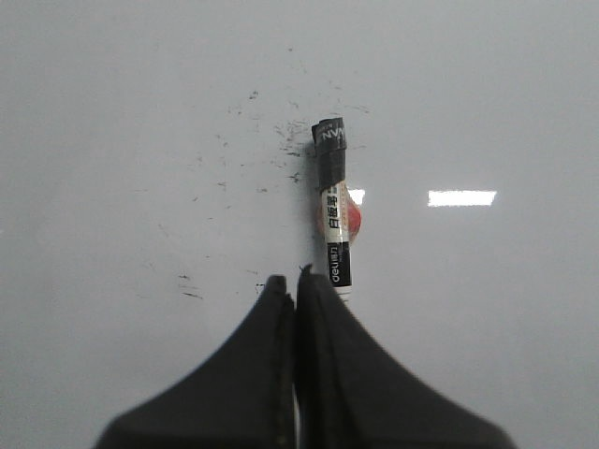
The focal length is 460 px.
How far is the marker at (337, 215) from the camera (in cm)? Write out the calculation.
Actual span ~ 11.7 cm
Edge pixels: (326, 119), (347, 297)
Span in pixels = sqrt((347 - 326)**2 + (297 - 119)**2) = 179 px
Distance = focal length * actual span / span in pixels = 460 * 11.7 / 179 = 30.1 cm
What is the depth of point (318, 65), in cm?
32.3
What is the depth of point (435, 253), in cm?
31.3
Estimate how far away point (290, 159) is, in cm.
31.9
